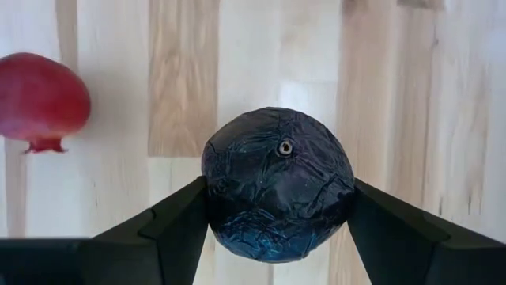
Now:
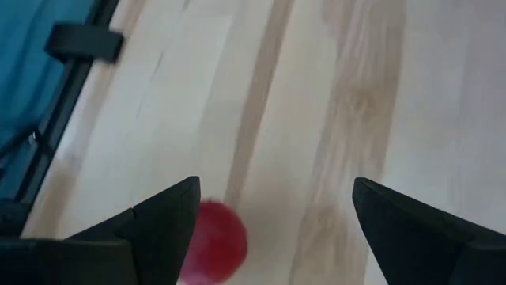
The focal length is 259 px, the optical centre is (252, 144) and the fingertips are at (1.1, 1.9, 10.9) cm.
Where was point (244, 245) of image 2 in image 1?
[86, 99]
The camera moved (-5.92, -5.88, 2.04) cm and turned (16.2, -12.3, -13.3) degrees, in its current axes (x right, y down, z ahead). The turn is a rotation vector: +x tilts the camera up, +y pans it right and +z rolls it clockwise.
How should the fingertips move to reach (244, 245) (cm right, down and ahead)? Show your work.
In image 1: (86, 99)
Lens distortion: small
Corrected for the turn = (86, 99) rotated by (-16.2, 12.3, 13.3) degrees = (163, 147)
Disparity in y = 147 - 245 = -98 px
Pixels from centre = 147 - 144 = 3 px
Depth = (focal length * move down - pixels from centre * move ahead) / disparity = (259 * (-5.88) - 3 * 2.04) / (-98) = (-1522.92 - 6.12) / (-98) = -1529.04 / (-98) = 15.6 cm
Right of the camera = (x - centre x) * depth / focal length = (244 - 252) * 15.6 / 259 = -0.5 cm
Down from the camera = (y - centre y) * depth / focal length = (245 - 144) * 15.6 / 259 = 6.1 cm
Offset = (right, down, depth) - fingertips = (-0.5, 6.1, 15.6) - (1.1, 1.9, 10.9) = (-1.6, 4.2, 4.7) cm
Between the fingers? no
